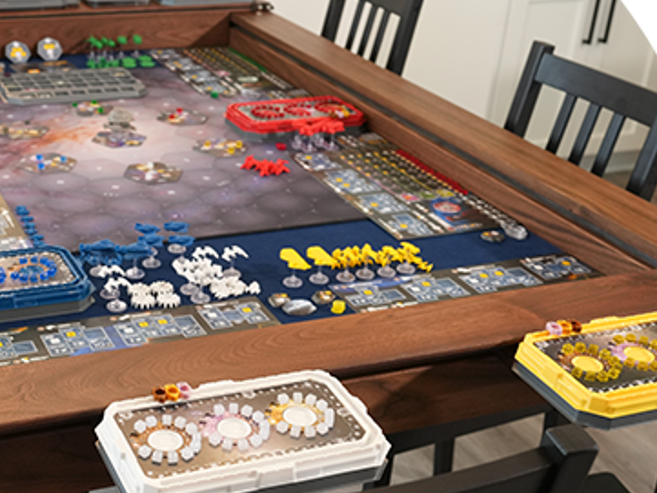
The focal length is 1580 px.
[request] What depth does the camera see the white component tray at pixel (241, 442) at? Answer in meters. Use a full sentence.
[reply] The white component tray at pixel (241, 442) has a depth from the camera of 1.37 metres.
